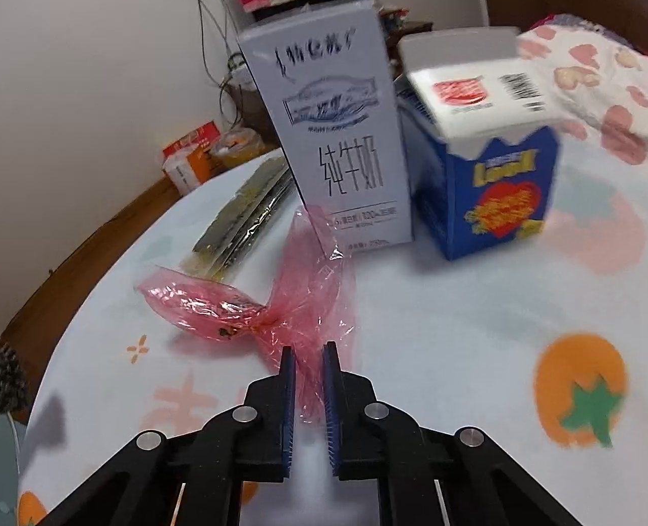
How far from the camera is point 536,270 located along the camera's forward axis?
14.2 centimetres

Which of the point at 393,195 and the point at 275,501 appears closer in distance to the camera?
the point at 275,501

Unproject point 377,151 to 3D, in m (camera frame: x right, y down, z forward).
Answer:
(0.025, -0.052, 0.136)

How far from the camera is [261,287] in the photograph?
187mm

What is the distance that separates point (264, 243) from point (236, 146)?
1.377 m

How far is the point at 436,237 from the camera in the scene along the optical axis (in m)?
0.169

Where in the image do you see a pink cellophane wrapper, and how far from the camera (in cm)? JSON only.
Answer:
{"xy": [257, 308], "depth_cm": 15.2}

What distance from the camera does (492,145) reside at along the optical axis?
114 mm

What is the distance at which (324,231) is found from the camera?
159 mm

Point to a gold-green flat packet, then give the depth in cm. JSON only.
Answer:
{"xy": [243, 217], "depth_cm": 21.0}

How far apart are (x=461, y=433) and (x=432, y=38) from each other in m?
0.154

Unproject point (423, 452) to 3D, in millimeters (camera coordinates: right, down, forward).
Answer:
(24, 44, 61)

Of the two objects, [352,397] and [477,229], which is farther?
[477,229]

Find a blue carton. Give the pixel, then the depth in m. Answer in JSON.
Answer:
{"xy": [484, 181], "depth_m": 0.129}

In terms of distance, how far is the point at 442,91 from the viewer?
4.47 inches

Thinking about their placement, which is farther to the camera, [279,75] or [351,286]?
[351,286]

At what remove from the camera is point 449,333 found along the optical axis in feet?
0.451

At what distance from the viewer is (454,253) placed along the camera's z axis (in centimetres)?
15.9

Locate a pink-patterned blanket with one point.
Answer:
(611, 96)

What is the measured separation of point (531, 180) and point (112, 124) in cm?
194.9

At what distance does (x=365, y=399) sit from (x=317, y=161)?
10.4 centimetres

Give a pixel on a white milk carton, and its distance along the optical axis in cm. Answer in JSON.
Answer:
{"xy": [334, 121], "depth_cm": 12.5}
